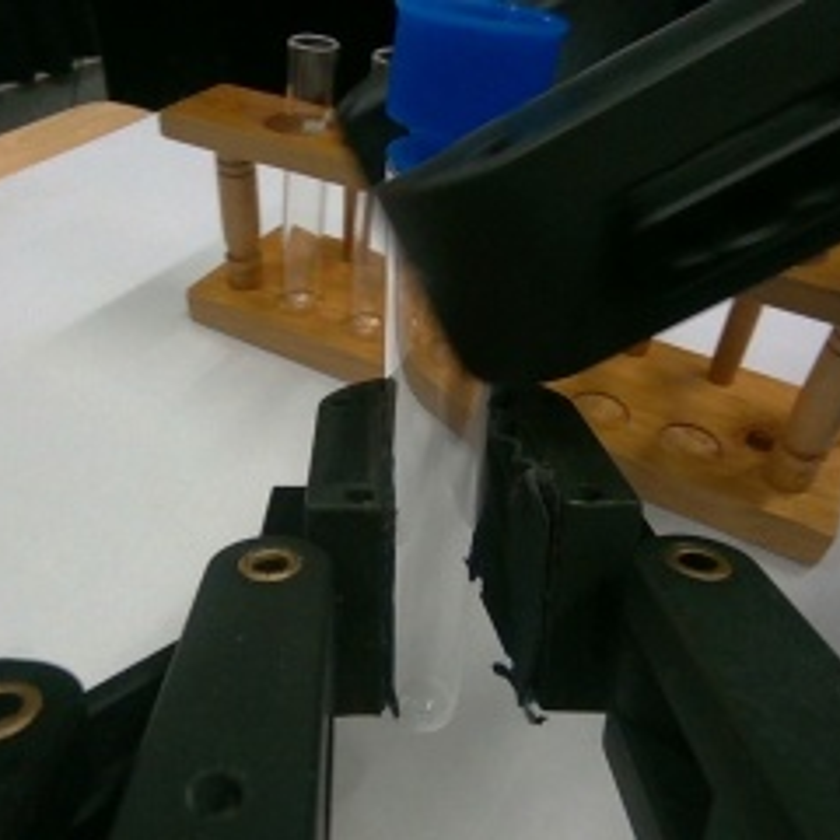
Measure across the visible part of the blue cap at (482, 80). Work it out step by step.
Actual span: about 1.4 cm
Endpoints: (390, 80), (554, 80)
Span in pixels = 554 - 390 = 164 px
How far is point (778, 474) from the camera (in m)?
0.228
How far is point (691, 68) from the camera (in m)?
0.060
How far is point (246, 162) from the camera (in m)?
0.268
